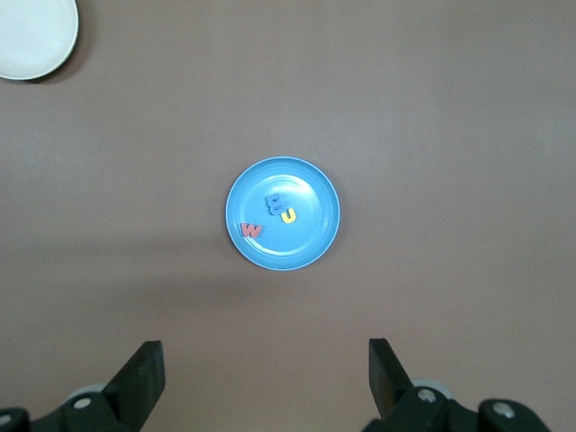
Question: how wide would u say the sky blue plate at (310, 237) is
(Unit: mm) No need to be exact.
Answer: 199mm

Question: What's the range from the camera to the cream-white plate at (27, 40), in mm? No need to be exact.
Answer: 574mm

